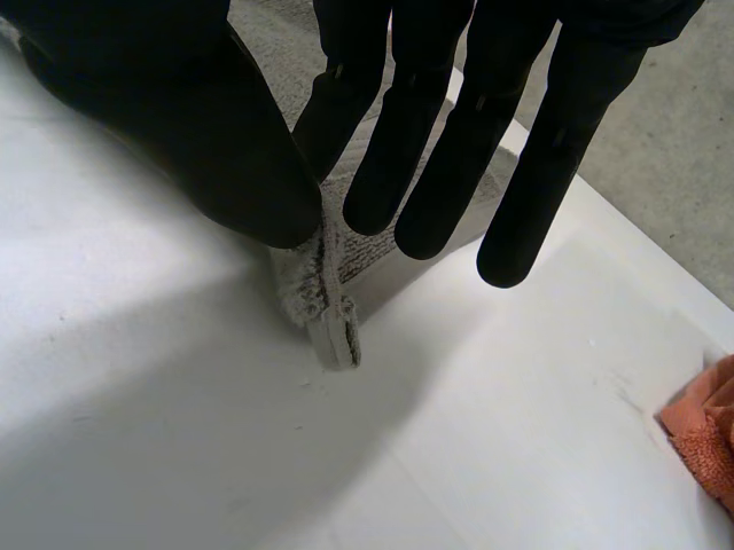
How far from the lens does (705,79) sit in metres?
0.492

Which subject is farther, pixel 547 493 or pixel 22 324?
pixel 547 493

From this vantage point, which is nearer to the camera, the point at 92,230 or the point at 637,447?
the point at 92,230

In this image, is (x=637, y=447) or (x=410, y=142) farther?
(x=637, y=447)

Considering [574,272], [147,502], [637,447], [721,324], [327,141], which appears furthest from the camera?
[721,324]

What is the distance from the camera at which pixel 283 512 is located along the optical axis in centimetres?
11.4

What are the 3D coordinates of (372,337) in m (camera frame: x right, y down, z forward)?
(0.004, 0.025, 0.174)

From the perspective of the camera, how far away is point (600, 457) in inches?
7.88

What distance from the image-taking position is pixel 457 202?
13.1 centimetres

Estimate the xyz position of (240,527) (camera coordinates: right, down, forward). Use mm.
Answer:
(-29, 61, 107)

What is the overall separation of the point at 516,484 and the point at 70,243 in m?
0.169

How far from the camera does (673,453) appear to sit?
0.234 m

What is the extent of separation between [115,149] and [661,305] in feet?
1.390

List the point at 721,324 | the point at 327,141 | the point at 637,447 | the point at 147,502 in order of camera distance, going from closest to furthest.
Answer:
the point at 147,502 < the point at 327,141 < the point at 637,447 < the point at 721,324

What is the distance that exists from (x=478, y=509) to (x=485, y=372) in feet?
0.204

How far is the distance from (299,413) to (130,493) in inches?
1.90

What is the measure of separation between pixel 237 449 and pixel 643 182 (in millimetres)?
596

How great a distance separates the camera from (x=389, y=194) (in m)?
0.136

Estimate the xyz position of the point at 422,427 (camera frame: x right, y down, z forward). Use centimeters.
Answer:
(2.1, 5.5, 15.7)

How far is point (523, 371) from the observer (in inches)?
8.39

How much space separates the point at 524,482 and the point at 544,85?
55.5 centimetres

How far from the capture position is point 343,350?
0.153 metres

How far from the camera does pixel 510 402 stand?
7.62 inches
